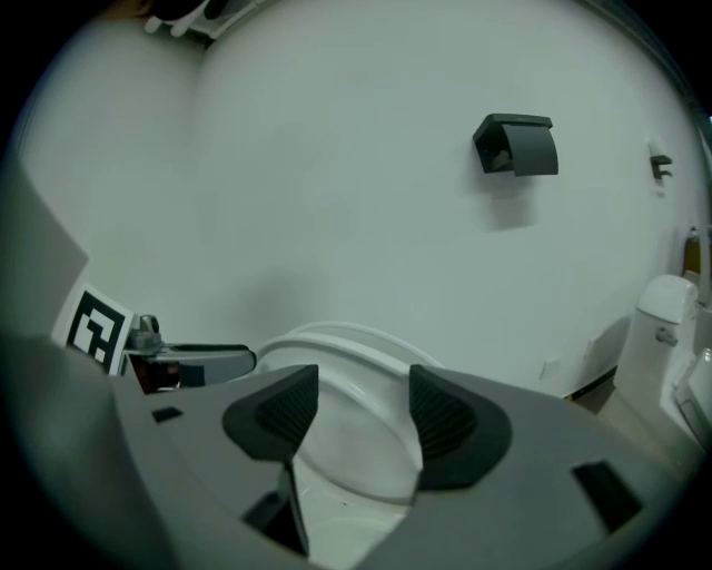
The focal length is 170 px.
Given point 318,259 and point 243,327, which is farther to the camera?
point 243,327

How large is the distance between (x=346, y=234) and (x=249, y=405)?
1.348 feet

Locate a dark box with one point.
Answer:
(516,144)

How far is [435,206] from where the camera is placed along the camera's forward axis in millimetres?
353

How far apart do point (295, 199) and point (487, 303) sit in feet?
1.933

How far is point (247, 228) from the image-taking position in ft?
1.578

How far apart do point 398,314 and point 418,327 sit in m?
0.069

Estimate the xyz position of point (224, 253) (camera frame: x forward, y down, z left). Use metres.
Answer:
(0.535, -0.115, 0.525)

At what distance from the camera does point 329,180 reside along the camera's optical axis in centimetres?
38.7

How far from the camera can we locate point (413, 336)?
0.457 metres

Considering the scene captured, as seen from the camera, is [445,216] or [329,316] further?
[329,316]

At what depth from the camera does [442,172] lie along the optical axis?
0.325m

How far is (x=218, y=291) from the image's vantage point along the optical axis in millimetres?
601

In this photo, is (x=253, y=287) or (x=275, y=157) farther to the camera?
(x=253, y=287)

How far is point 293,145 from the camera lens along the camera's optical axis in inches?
14.71

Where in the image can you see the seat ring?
[333, 341]

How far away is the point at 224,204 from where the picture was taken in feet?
1.564

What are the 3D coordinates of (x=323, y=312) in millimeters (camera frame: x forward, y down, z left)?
(502, 89, 117)

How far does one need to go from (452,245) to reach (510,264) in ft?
0.544
